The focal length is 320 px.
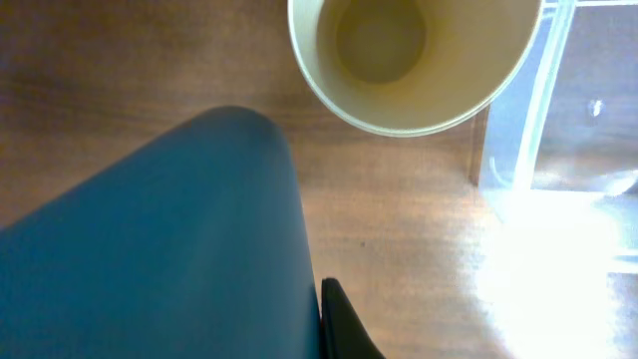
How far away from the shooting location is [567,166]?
0.958ft

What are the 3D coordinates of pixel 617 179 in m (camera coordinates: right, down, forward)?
(0.271, -0.001, 0.291)

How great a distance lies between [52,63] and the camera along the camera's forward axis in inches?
12.16

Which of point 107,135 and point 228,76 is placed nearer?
point 228,76

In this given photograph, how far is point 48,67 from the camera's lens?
0.31 metres

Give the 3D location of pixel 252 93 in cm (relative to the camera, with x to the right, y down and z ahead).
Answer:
(-6.2, -8.1, 29.9)

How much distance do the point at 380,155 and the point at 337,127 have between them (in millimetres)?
48

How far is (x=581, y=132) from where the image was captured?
0.922 ft

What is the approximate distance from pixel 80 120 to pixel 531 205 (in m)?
0.46

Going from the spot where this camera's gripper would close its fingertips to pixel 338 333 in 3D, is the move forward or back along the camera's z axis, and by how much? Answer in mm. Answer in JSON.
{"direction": "back", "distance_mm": 33}

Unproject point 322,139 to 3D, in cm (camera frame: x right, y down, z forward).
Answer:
(0.2, -3.9, 30.7)

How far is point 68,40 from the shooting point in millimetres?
300

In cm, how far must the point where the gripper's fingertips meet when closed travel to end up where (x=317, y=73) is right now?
9.3

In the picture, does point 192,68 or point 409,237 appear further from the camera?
point 409,237

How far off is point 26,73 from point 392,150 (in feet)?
1.20

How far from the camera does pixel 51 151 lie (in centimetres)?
34.2

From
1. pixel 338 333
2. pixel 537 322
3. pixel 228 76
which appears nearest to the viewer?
pixel 338 333

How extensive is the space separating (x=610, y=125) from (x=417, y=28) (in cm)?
18.8

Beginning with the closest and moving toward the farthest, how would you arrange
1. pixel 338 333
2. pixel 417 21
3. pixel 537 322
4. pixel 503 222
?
pixel 338 333
pixel 417 21
pixel 503 222
pixel 537 322

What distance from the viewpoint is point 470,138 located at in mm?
293

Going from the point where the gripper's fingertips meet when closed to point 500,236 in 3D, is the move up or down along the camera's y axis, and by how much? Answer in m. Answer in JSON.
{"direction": "down", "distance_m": 0.023}

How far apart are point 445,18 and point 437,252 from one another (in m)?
0.22

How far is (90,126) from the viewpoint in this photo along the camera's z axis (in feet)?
1.07

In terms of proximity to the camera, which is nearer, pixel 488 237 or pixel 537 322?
pixel 488 237

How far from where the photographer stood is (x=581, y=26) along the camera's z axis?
0.835ft

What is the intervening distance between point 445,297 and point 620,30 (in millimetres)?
284

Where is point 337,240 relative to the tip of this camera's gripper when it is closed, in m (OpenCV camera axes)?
(0.019, 0.030, 0.248)
